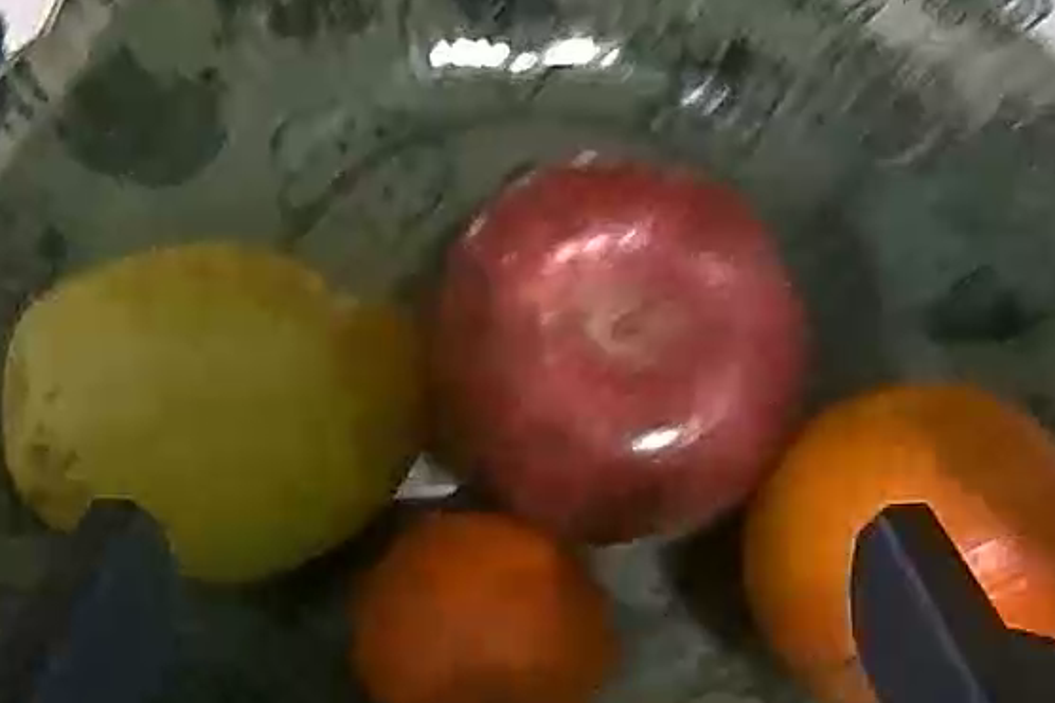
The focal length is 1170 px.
- From the camera's view, can you rule out the yellow-green fruit at (201, 381) being to the left of the red apple?
- no
- To list the yellow-green fruit at (201, 381) ahead of the red apple when naming things across the image from one edge to the other, which edge, right or left, do you begin at?
- left
